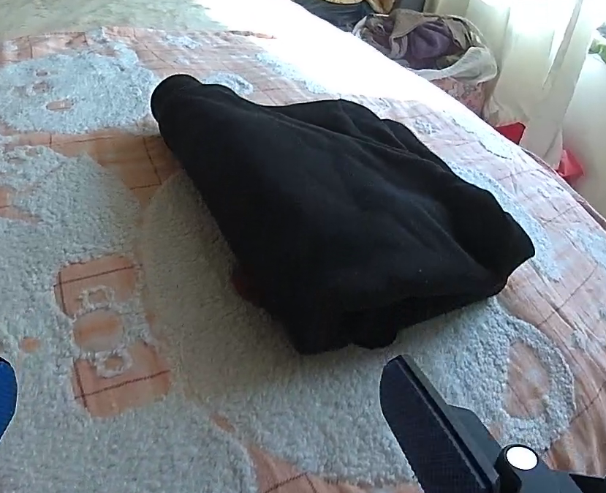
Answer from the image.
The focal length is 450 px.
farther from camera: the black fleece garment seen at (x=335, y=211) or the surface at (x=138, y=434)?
The black fleece garment seen at (x=335, y=211) is deeper.
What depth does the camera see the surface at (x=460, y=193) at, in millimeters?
301 millimeters, roughly.
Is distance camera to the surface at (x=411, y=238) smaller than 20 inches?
yes
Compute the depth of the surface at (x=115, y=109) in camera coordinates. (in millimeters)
About 391 millimeters from the camera.
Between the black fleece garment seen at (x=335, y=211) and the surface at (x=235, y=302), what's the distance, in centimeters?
The distance is about 8 centimeters.
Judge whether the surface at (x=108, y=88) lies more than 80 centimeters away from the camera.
no
